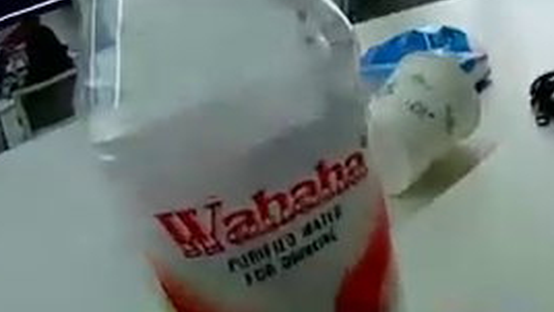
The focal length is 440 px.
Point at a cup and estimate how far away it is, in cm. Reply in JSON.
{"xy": [424, 110], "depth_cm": 26.3}
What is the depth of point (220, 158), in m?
0.063
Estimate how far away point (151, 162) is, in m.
0.061
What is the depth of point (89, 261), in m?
0.266
